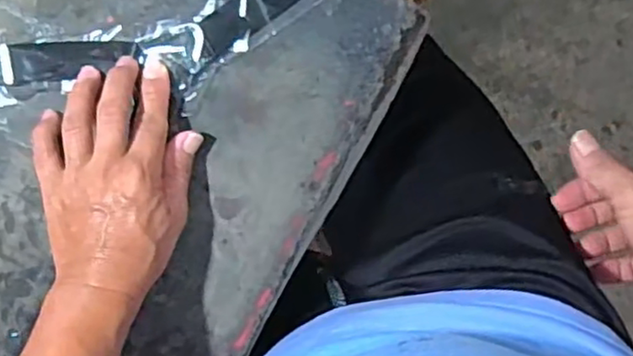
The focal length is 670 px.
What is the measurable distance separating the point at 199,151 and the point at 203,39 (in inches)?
2.97

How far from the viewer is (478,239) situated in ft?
1.644

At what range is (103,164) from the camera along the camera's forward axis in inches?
15.74

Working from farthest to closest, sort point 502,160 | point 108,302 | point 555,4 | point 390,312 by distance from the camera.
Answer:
1. point 555,4
2. point 502,160
3. point 390,312
4. point 108,302

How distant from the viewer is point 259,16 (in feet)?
1.460

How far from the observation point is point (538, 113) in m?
1.268

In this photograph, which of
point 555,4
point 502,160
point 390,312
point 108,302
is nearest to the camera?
point 108,302

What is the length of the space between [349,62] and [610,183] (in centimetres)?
18.5

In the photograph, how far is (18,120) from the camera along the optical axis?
0.451 metres

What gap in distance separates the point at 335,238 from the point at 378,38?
0.189 m

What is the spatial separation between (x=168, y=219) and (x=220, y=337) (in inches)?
4.08

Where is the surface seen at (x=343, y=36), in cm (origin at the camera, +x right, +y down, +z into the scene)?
(1.5, -9.4, 45.5)

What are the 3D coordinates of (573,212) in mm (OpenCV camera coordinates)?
(187, 26, 532)

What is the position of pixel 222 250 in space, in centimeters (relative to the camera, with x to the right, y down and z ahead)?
(-6.7, 5.1, 46.5)

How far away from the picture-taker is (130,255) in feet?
1.309

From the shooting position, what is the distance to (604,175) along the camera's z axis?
467 mm

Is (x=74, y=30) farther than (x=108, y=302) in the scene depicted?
Yes

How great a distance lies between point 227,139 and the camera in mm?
458

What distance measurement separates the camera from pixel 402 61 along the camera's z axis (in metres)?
0.470

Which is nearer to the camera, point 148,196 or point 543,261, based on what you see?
point 148,196

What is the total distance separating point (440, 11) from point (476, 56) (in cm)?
10.2

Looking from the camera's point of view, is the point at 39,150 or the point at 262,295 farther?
the point at 262,295

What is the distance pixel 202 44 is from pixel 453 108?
241 mm
